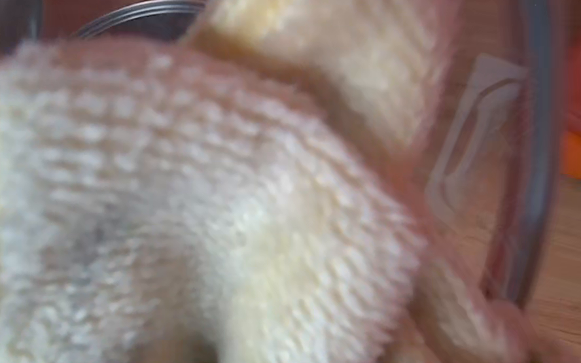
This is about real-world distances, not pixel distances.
1. How long would a straight line from the spot at (430, 59) to the spot at (311, 30) be? Roughly is fine.
0.02 meters
2. Is the spot at (430, 59) at less than 0.097 meters from the camera?
A) Yes
B) No
A)
3. Estimate the camera's range to the spot at (88, 182).
A) 0.05 meters
B) 0.03 meters
A)
4. The spot at (409, 121) from the spot at (88, 182), distance?
A) 0.02 meters
B) 0.05 meters
C) 0.08 meters
B)
5. does the spot at (311, 30) sit further than 0.03 meters away from the lens
A) Yes
B) No
A)
